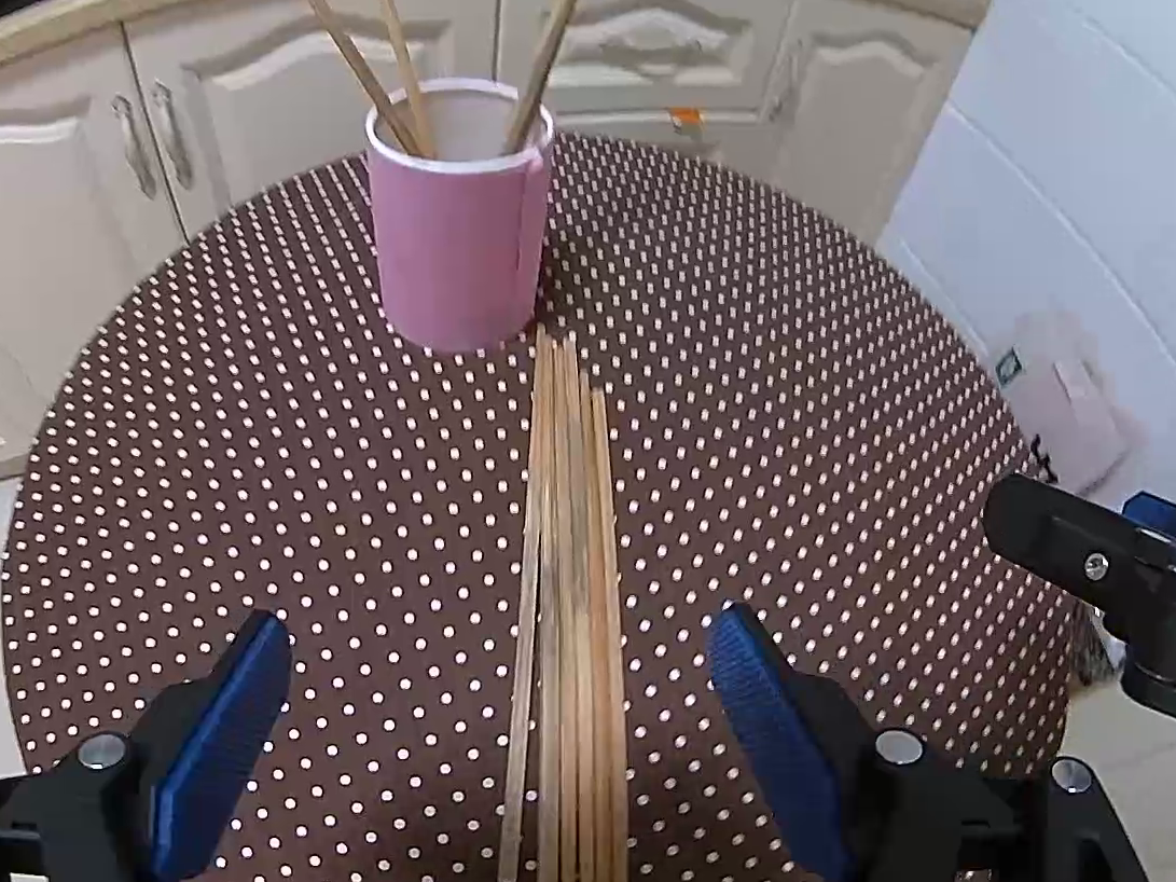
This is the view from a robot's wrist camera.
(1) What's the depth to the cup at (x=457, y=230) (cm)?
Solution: 26.3 cm
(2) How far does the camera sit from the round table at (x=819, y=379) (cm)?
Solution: 33.2 cm
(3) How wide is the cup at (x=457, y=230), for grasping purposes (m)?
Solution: 0.076 m
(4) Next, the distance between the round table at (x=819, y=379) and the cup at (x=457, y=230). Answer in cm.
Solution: 21.0 cm
